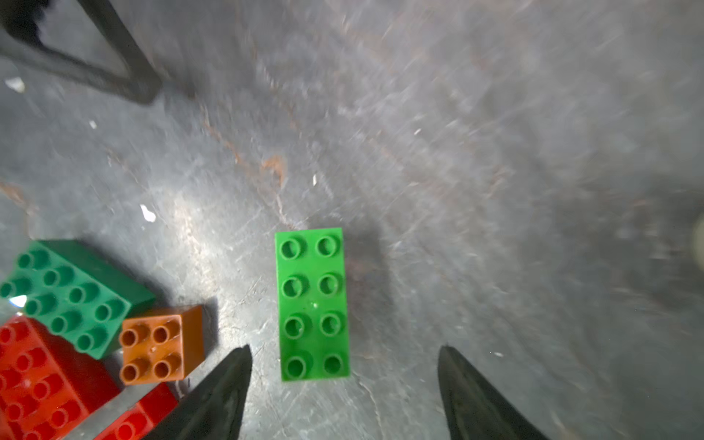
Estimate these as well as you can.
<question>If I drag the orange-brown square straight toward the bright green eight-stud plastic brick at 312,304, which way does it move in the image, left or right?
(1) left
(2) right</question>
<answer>(2) right</answer>
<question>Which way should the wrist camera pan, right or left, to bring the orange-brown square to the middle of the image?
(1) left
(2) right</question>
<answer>(1) left</answer>
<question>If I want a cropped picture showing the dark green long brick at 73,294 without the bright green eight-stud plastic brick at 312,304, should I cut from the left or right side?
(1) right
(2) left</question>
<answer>(1) right</answer>
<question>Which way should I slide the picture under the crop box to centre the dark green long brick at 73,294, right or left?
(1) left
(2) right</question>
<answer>(2) right</answer>
